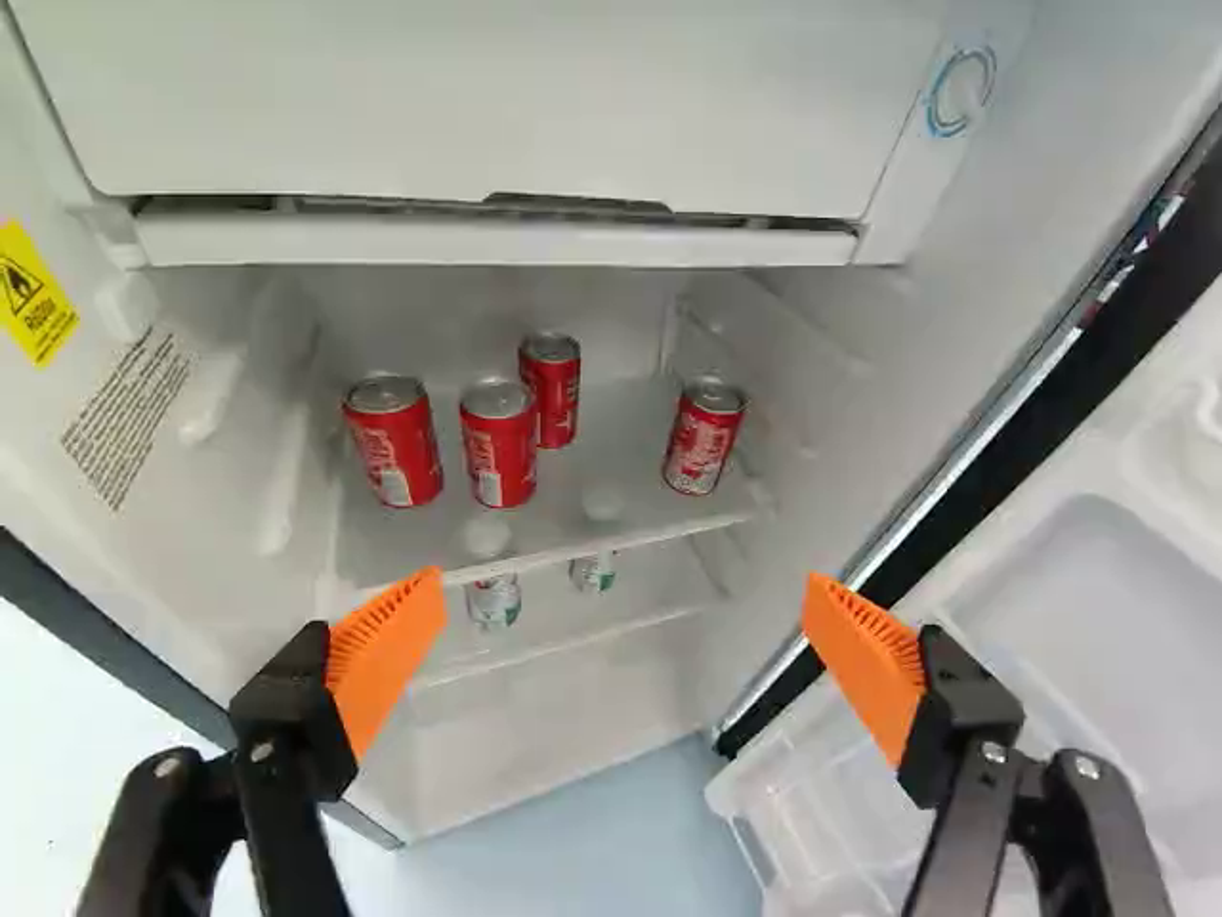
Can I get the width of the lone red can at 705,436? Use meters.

0.053 meters

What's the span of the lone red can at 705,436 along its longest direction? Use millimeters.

111 millimeters

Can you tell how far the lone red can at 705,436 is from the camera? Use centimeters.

39.1 centimeters

